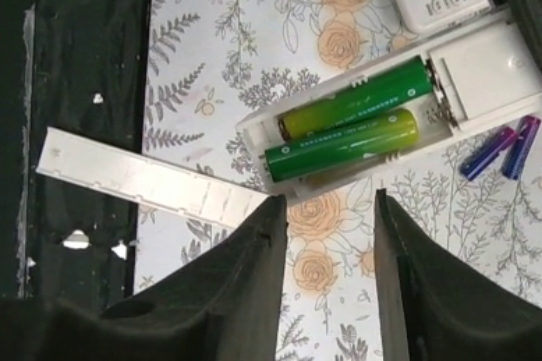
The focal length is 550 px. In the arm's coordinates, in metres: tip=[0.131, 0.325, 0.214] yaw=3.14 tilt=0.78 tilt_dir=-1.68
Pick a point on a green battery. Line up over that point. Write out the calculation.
Green battery: pixel (385, 133)
Going straight down, the gripper lands at: (327, 199)
Error right in the picture ≈ 0.015 m
Error up in the picture ≈ 0.020 m
Picture right, in the arm's axes = (cos(yaw), sin(yaw)) = (cos(3.14), sin(3.14)) = (-1.000, 0.002)
Picture up, in the arm's axes = (-sin(yaw), cos(yaw)) = (-0.002, -1.000)
Move = error right * picture right + error up * picture up = 0.015 * (-1.000, 0.002) + 0.020 * (-0.002, -1.000) = (-0.015, -0.020) m
Target = tip + move = (0.131, 0.325) + (-0.015, -0.020) = (0.116, 0.305) m
Distance to move = sqrt((-0.015)^2 + (-0.020)^2) = 0.025 m
Lined up before the move (within 0.02 m)? 0.025 >= 0.02, so no
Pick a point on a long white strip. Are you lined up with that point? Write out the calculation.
Long white strip: pixel (73, 158)
Going straight down, the gripper lands at: (327, 199)
Error right in the picture ≈ -0.139 m
Error up in the picture ≈ -0.013 m (measured parallel to the ground, though from here the point appears above the landing spot)
Picture right, in the arm's axes = (cos(yaw), sin(yaw)) = (cos(3.14), sin(3.14)) = (-1.000, 0.002)
Picture up, in the arm's axes = (-sin(yaw), cos(yaw)) = (-0.002, -1.000)
Move = error right * picture right + error up * picture up = -0.139 * (-1.000, 0.002) + (-0.013) * (-0.002, -1.000) = (0.139, 0.013) m
Target = tip + move = (0.131, 0.325) + (0.139, 0.013) = (0.270, 0.338) m
Distance to move = sqrt(0.139^2 + 0.013^2) = 0.140 m
Lined up (within 0.02 m)? 0.140 >= 0.02, so no
